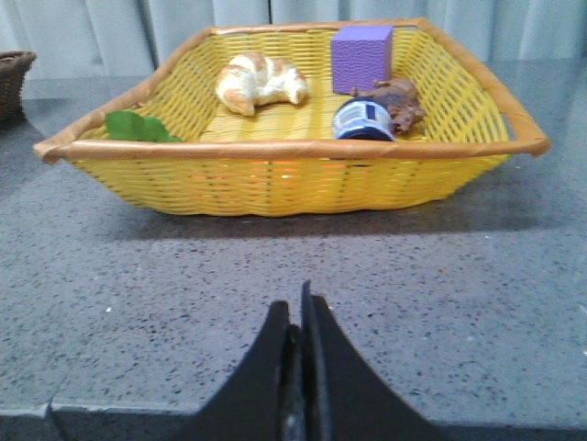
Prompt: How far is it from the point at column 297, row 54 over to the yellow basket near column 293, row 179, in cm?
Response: Best guess: 36.0 cm.

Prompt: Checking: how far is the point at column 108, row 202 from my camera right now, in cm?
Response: I'd say 34.8 cm.

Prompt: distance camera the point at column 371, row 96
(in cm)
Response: 44.1 cm from the camera.

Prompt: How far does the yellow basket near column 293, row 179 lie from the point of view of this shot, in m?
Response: 0.265 m.

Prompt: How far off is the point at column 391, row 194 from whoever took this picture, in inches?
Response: The point at column 391, row 194 sits about 11.2 in away.

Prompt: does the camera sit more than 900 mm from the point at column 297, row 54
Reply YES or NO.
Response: NO

